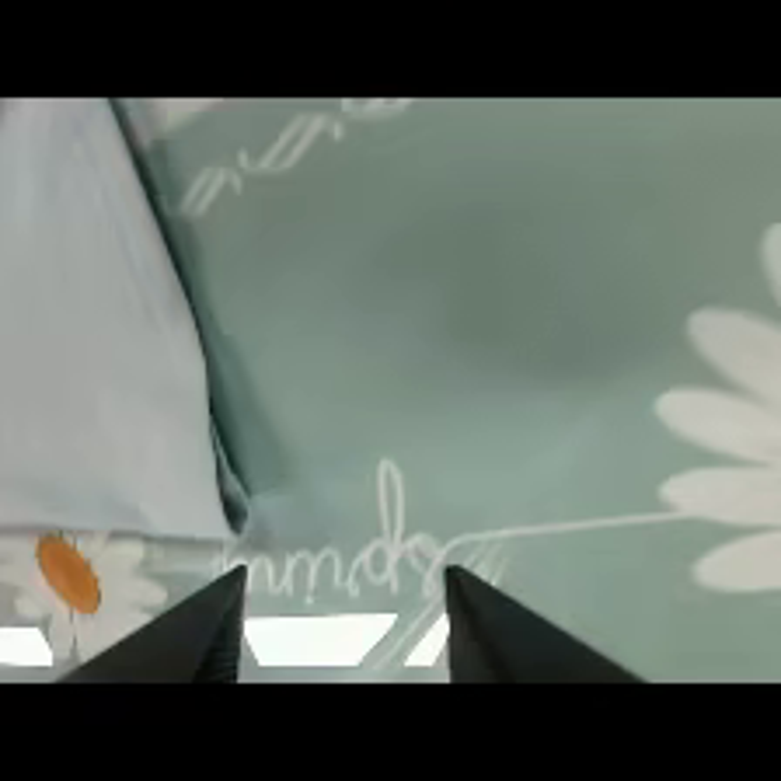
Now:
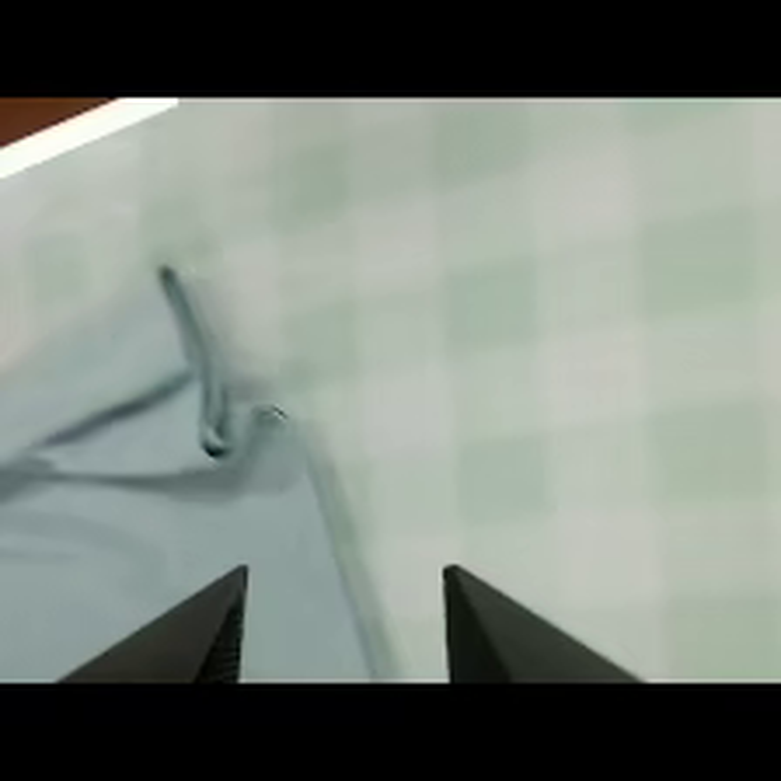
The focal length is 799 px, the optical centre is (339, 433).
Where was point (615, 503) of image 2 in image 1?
out of view
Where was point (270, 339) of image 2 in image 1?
out of view
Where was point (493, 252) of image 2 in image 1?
out of view
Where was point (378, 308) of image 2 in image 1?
out of view
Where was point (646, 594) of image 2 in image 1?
out of view
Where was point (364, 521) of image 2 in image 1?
out of view
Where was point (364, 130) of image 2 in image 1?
out of view
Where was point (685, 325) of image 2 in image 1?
out of view
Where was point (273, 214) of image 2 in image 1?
out of view
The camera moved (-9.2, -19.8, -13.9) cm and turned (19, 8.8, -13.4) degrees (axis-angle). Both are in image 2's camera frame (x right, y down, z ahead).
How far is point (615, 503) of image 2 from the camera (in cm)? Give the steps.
In image 1: out of view, so can't triangulate
Estimated depth ≈ 32.5 cm
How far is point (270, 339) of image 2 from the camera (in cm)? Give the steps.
In image 1: out of view, so can't triangulate
Estimated depth ≈ 39.7 cm
